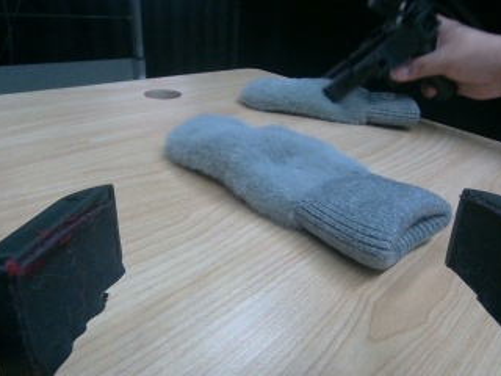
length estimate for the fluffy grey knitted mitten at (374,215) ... 20.8 cm.
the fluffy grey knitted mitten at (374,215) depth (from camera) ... 18.5 cm.
